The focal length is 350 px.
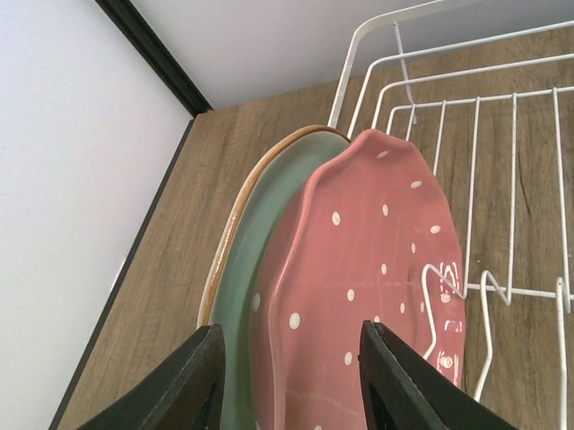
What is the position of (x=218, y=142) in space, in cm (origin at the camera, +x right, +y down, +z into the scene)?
(-10.9, -11.3, 52.9)

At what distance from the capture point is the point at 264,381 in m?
0.113

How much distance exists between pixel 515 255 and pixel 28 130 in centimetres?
51.5

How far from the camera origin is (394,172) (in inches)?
7.79

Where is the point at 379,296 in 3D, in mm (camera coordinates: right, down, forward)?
(48, 42, 188)

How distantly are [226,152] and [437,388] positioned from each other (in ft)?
1.571

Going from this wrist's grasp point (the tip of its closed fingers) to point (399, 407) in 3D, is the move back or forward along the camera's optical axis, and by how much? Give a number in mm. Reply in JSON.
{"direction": "back", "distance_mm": 27}

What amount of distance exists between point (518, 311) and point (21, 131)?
52.2cm

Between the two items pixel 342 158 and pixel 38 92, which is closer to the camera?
pixel 342 158

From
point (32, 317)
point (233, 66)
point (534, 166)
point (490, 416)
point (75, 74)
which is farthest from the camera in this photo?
point (233, 66)

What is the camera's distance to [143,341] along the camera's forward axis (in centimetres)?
38.8

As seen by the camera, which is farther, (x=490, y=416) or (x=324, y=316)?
(x=324, y=316)

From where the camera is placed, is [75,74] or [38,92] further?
[75,74]

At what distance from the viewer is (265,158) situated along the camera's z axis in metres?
0.137

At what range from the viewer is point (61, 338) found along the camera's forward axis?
0.419 metres

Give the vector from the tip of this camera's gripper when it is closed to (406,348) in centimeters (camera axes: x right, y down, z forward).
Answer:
(2.5, -0.6, -1.8)

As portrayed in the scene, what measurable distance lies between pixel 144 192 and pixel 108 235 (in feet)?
0.298

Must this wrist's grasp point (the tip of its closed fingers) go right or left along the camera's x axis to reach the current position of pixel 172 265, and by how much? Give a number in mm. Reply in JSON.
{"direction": "left", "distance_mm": 146}

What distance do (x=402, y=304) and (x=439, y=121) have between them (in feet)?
0.798

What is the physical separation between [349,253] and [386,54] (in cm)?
42.8

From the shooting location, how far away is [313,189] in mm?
132

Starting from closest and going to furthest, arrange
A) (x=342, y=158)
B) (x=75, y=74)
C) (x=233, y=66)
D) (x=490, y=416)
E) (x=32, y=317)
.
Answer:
(x=490, y=416), (x=342, y=158), (x=32, y=317), (x=75, y=74), (x=233, y=66)

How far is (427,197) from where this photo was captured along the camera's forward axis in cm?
22.5

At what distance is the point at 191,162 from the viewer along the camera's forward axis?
53.4 cm

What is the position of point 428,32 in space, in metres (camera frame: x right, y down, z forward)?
(0.182, -0.246, 0.461)

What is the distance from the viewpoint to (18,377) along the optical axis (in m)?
0.378

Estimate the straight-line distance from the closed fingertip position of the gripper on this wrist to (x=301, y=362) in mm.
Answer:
46
